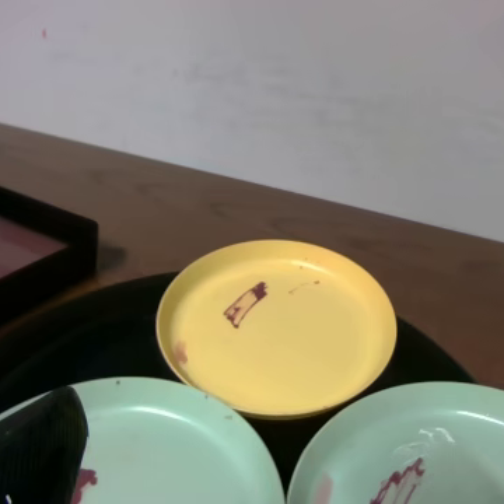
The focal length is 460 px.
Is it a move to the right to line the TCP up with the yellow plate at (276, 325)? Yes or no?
No
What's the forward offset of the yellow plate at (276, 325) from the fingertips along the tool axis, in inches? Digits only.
9.4
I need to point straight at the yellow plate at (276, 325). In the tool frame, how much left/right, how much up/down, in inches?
0.7 to the left and 5.4 down
